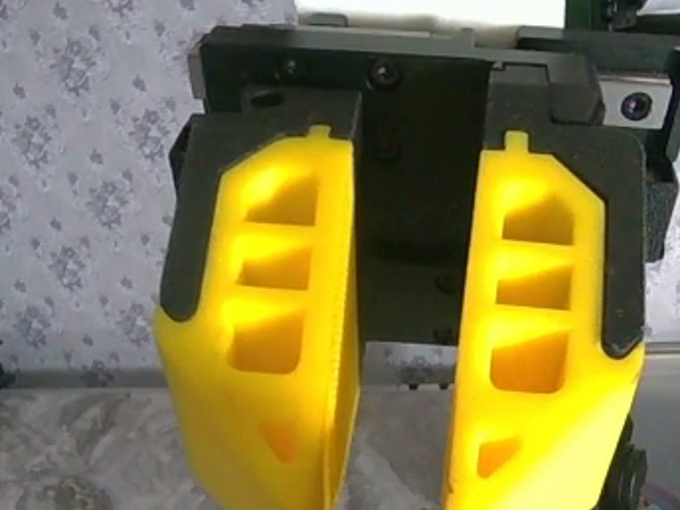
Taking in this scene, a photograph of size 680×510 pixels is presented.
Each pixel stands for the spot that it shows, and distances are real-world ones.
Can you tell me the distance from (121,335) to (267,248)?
2.510 ft

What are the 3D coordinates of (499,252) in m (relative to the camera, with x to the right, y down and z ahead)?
(0.023, 0.000, 0.112)

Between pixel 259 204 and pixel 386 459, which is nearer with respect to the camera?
pixel 259 204

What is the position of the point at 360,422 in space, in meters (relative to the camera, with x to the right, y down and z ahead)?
(0.019, 0.146, 0.670)

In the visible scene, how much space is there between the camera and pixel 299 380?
10.4 centimetres

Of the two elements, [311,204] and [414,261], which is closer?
[311,204]

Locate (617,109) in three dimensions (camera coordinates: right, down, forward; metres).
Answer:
(0.054, -0.028, 0.149)

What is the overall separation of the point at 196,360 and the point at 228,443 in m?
0.01

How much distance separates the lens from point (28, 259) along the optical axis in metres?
0.83

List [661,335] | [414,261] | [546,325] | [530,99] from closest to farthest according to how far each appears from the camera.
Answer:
[546,325] → [530,99] → [414,261] → [661,335]

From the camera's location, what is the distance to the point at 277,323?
0.11 m

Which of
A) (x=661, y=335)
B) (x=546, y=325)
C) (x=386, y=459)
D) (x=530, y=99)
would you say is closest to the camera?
(x=546, y=325)

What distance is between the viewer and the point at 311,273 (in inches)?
4.46

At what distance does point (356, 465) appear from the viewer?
61.2 cm

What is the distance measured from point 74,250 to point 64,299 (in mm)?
59

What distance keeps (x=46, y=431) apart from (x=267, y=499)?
674 mm

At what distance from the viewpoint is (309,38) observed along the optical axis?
14.4cm

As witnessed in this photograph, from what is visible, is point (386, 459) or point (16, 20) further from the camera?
point (16, 20)

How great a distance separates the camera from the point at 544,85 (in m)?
0.13

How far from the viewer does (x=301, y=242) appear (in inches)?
4.58

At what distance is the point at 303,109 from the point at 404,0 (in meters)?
0.03

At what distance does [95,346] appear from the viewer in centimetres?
85.3
